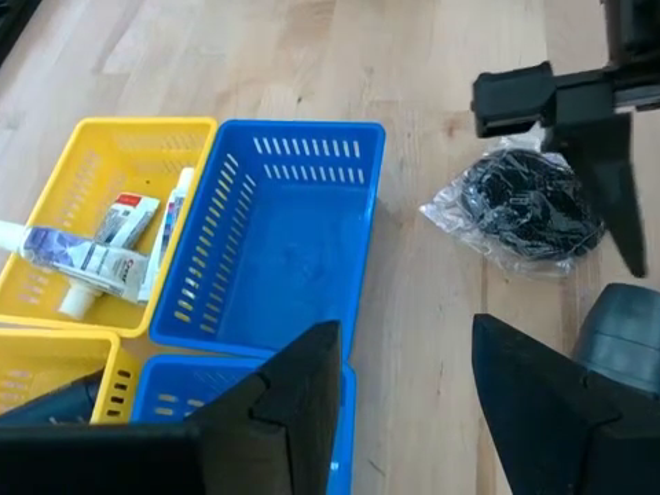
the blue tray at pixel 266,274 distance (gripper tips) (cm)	20.9
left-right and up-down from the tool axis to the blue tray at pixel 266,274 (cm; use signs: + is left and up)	(7.7, -6.3)
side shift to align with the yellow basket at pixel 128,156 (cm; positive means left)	19.1
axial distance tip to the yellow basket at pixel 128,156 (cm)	24.7
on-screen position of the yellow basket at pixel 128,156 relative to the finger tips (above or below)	above
